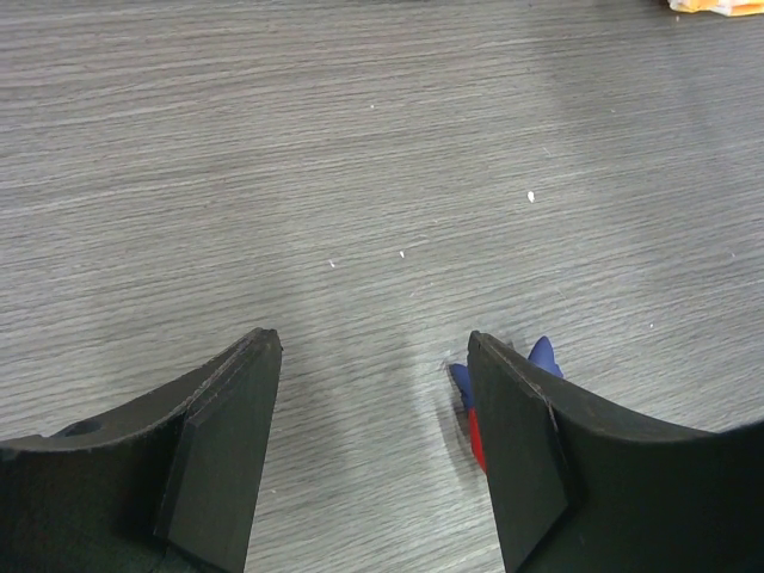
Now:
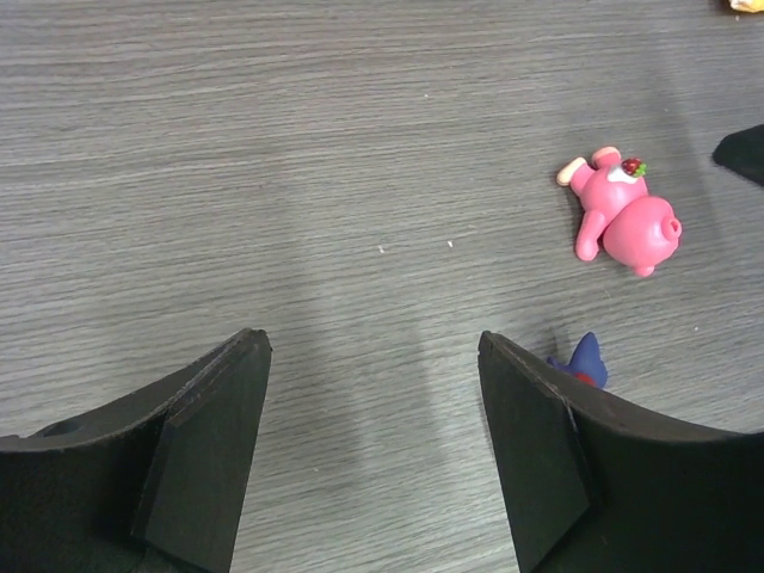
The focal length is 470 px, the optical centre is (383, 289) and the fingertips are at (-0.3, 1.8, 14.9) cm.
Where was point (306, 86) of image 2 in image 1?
[248, 102]
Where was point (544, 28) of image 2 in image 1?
[489, 34]
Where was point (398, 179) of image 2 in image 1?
[346, 192]
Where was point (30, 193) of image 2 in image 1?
out of view
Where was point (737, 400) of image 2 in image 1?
[694, 393]
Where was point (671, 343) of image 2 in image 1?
[627, 341]
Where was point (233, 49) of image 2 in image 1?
[172, 67]
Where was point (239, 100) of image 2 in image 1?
[180, 119]
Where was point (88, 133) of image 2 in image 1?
[22, 159]
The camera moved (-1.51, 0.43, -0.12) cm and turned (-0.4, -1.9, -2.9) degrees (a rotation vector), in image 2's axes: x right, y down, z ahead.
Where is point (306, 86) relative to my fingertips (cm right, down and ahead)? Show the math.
Same point in image 1: (248, 102)
Lens distortion: small
With the camera's turn undone = (248, 102) rotated by (0.4, 1.9, 2.9) degrees = (274, 94)
Parallax in x = 274 − 306 = -32 px
Pixels from centre = 274 − 383 = -109 px
Depth = (focal length × move right − pixels from centre × move ahead) / parallax = (470 × (-1.51) − (-109) × (-0.12)) / (-32) = (-709.7 − 13.08) / (-32) = -722.78 / (-32) = 22.6 cm
Right of the camera = (x − centre x) × depth / focal length = (306 − 383) × 22.6 / 470 = -3.7 cm
Down from the camera = (y − centre y) × depth / focal length = (86 − 289) × 22.6 / 470 = -9.8 cm
From the fingertips = (right, down, depth) − fingertips = (-3.7, -9.8, 22.6) − (-0.3, 1.8, 14.9) = (-3.4, -11.6, 7.7) cm
Is that point where the fingertips would close? no
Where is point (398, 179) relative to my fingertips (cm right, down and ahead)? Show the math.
Same point in image 1: (346, 192)
Lens distortion: small
With the camera's turn undone = (346, 192) rotated by (0.4, 1.9, 2.9) degrees = (367, 187)
Parallax in x = 367 − 398 = -31 px
Pixels from centre = 367 − 383 = -16 px
Depth = (focal length × move right − pixels from centre × move ahead) / parallax = (470 × (-1.51) − (-16) × (-0.12)) / (-31) = (-709.7 − 1.92) / (-31) = -711.62 / (-31) = 23.0 cm
Right of the camera = (x − centre x) × depth / focal length = (398 − 383) × 23.0 / 470 = 0.7 cm
Down from the camera = (y − centre y) × depth / focal length = (179 − 289) × 23.0 / 470 = -5.4 cm
From the fingertips = (right, down, depth) − fingertips = (0.7, -5.4, 23.0) − (-0.3, 1.8, 14.9) = (1.0, -7.2, 8.1) cm
Is that point where the fingertips would close? no
